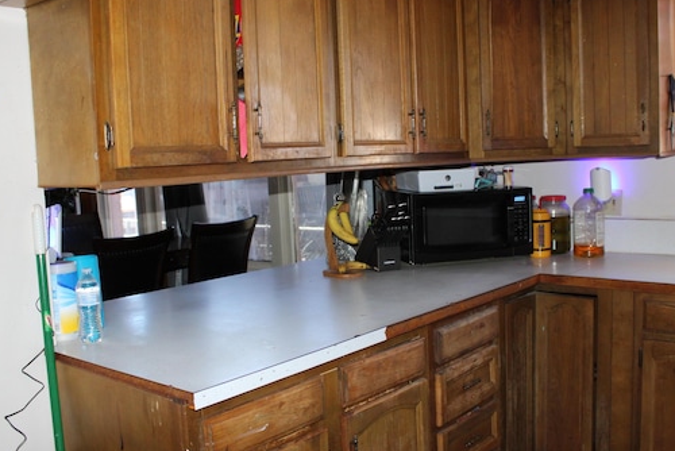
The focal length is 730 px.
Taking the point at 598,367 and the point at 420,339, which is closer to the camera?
the point at 420,339

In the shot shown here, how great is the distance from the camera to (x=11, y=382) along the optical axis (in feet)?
5.84

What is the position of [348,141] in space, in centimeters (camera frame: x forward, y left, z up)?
(239, -4, 28)

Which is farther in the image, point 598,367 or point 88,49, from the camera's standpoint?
point 598,367

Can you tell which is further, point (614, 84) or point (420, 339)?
point (614, 84)

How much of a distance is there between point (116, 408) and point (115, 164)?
562mm

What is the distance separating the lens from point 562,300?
8.62 ft

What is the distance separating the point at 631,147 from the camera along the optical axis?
2.75 metres

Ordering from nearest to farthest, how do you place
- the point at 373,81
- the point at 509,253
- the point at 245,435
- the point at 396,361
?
the point at 245,435, the point at 396,361, the point at 373,81, the point at 509,253

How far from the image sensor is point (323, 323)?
2009 millimetres

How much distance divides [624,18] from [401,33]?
0.87 meters

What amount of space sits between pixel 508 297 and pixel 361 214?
0.76m

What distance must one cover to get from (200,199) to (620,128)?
3086mm

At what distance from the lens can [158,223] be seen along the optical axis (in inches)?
219

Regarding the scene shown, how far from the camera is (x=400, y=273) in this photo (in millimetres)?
2736

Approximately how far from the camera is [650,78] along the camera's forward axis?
2.67m

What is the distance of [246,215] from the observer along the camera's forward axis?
184 inches

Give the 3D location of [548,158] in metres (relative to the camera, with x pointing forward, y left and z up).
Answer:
(2.97, -0.87, 0.28)

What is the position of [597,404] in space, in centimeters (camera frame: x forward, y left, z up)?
(259, -93, -64)

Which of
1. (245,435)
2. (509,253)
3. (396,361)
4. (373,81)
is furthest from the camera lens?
(509,253)

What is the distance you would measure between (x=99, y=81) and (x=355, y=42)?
973mm

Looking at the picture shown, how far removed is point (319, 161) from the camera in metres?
2.31

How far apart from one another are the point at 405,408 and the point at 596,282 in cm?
91
